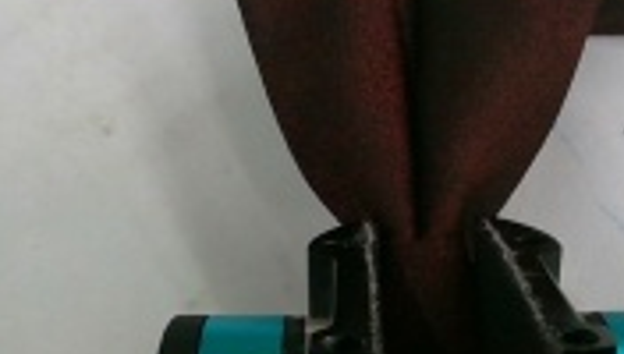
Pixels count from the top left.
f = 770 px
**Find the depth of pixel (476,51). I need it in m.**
About 0.100 m.

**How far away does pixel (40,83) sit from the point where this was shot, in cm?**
About 14.2 cm.

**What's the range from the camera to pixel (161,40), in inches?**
About 5.7 in.

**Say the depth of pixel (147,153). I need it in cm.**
About 13.9 cm.

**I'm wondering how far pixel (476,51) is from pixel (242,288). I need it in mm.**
About 58 mm.

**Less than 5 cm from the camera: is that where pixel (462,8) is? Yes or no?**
No.

